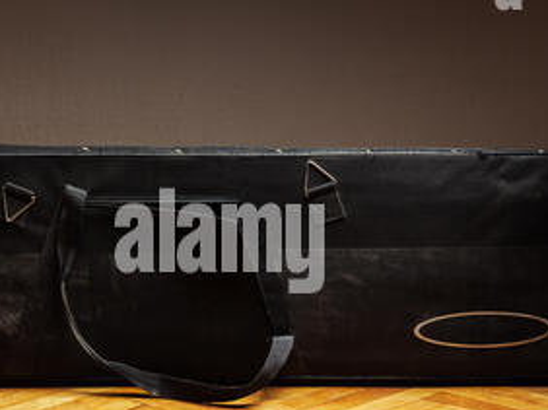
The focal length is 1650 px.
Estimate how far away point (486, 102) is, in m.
2.34
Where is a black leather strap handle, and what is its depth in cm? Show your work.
Location: (164, 379)
Edges: (57, 255), (271, 379)
Span in pixels = sqrt((271 - 57)**2 + (379 - 255)**2) = 247 px
Physical span ~ 26.1 cm
Distance = focal length * physical span / span in pixels = 1650 * 26.1 / 247 = 174.4 cm
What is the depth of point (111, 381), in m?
1.78
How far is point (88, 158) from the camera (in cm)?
175.1
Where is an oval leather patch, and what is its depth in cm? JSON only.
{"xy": [484, 329], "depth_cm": 176.8}
